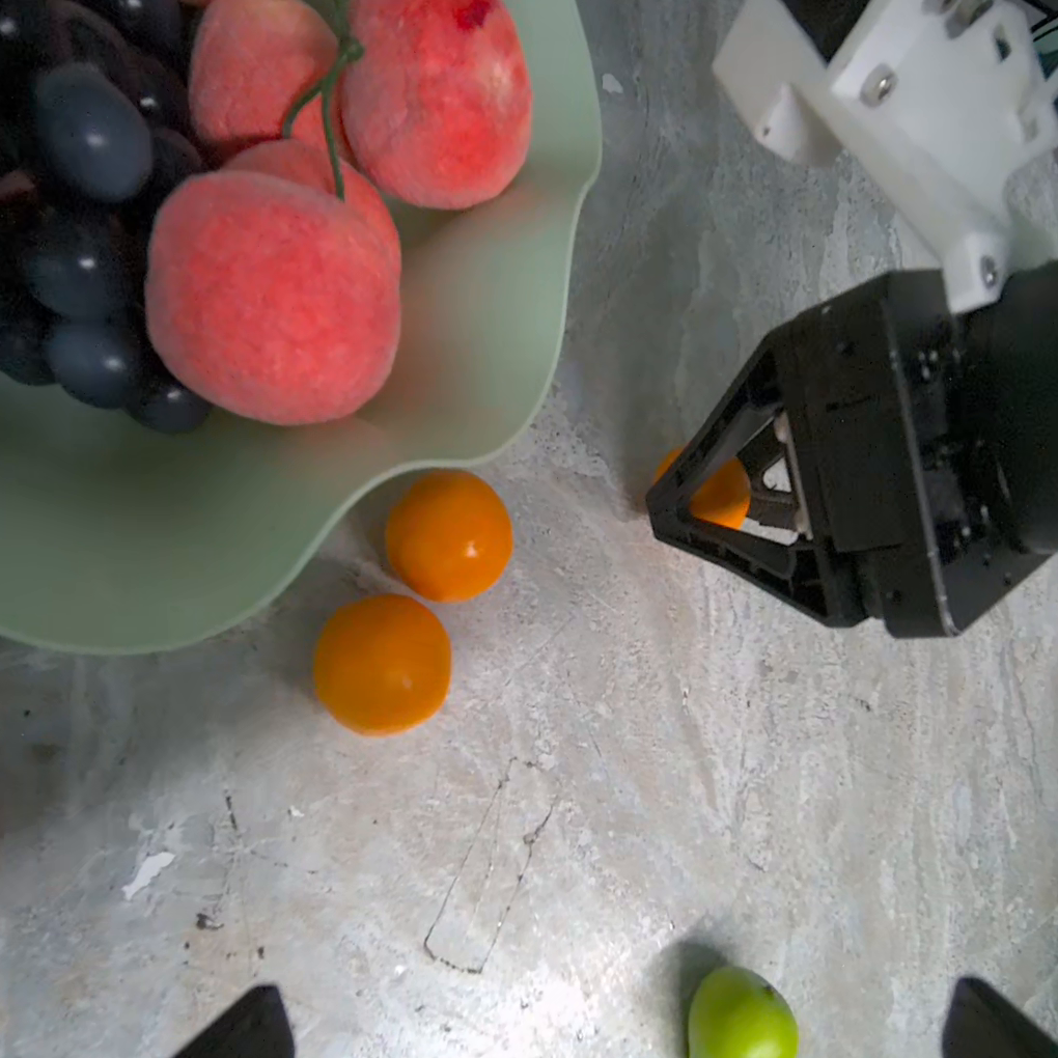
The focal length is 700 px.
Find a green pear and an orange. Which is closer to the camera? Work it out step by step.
Green pear: pixel (742, 1019), depth ≈ 20.5 cm
Orange: pixel (382, 668), depth ≈ 16.3 cm
Depths: 16.3 < 20.5
Closer: orange
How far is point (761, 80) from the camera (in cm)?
16.1
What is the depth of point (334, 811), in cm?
17.9
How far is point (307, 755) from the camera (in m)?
0.178
